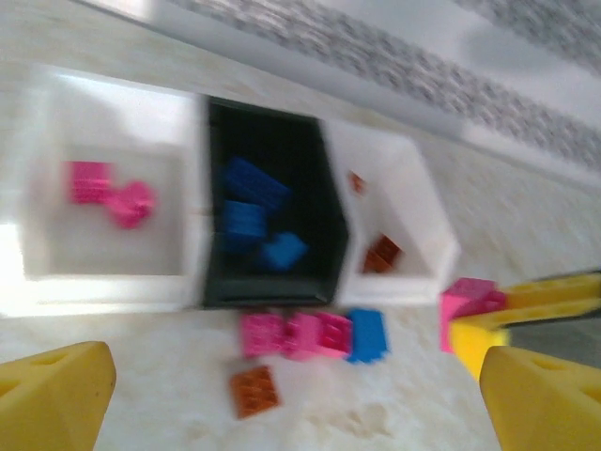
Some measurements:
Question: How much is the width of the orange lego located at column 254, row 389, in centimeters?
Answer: 3.1 centimeters, roughly.

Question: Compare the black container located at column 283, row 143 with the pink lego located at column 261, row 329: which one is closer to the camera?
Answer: The pink lego is nearer.

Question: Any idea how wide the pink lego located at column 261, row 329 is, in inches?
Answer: 1.3 inches, roughly.

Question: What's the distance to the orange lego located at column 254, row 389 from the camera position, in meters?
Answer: Roughly 0.275 meters.

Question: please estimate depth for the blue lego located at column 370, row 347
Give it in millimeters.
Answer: Roughly 318 millimeters.

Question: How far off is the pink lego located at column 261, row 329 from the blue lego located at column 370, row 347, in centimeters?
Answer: That's roughly 9.6 centimeters.

